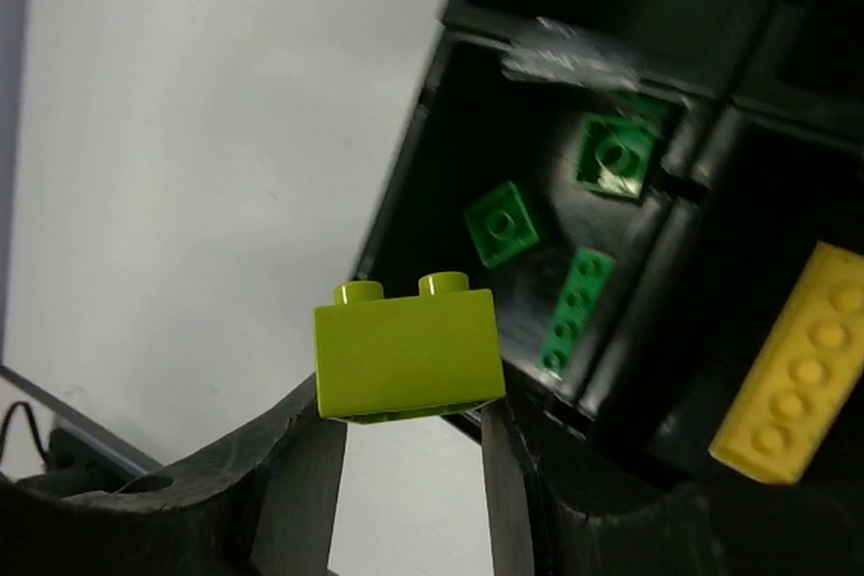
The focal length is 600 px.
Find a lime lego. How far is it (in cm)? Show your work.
Pixel: (409, 353)
Edge pixels: (315, 357), (496, 338)
Size in the image = sqrt((496 - 315)^2 + (357 - 338)^2) = 182 px
True size ≈ 3.2 cm
Depth = focal length * true size / size in the image = 600 * 3.2 / 182 = 10.5 cm
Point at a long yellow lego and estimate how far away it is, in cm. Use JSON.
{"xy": [808, 382], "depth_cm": 23.2}
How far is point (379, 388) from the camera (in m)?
0.10
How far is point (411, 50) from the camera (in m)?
0.36
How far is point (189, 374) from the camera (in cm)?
48.4
